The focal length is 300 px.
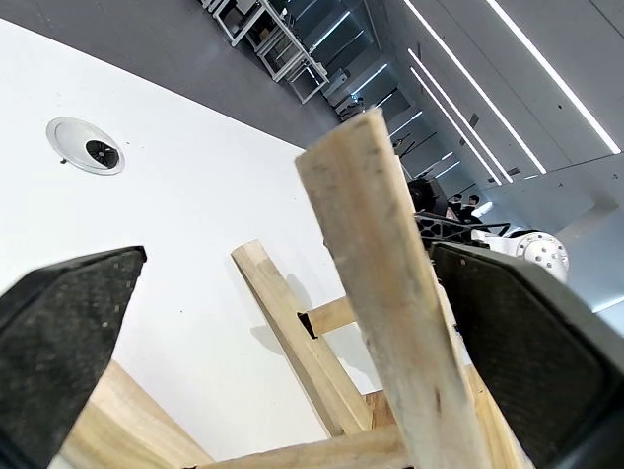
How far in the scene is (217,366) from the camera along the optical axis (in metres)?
0.22

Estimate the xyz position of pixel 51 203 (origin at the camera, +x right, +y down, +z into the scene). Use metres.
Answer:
(-0.171, -0.020, 0.194)

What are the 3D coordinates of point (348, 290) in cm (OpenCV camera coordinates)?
(0.9, 1.3, 7.0)

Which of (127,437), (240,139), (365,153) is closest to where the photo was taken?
(365,153)

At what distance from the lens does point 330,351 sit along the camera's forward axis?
31.7 centimetres

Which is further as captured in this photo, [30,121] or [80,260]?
[30,121]

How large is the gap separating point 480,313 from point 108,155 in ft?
0.97

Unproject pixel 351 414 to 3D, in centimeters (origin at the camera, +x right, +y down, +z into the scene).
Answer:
(3.6, 16.6, 27.2)

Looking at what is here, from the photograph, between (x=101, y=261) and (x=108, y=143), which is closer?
(x=101, y=261)

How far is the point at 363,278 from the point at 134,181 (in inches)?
10.39

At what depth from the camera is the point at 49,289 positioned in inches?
2.33

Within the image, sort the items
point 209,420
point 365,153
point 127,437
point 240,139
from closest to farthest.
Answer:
point 365,153 < point 127,437 < point 209,420 < point 240,139

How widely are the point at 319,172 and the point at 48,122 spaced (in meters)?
0.27

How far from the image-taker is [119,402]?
0.15 m

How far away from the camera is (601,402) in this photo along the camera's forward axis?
46mm

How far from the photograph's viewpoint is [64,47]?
11.17 inches

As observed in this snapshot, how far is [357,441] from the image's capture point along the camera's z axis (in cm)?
14.3

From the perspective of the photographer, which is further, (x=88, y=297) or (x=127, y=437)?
(x=127, y=437)

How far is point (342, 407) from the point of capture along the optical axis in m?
0.27

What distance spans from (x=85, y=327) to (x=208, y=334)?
0.17 meters

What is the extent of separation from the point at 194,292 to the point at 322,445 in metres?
0.15

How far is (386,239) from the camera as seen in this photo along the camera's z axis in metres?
0.06

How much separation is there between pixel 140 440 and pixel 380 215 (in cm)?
16.8
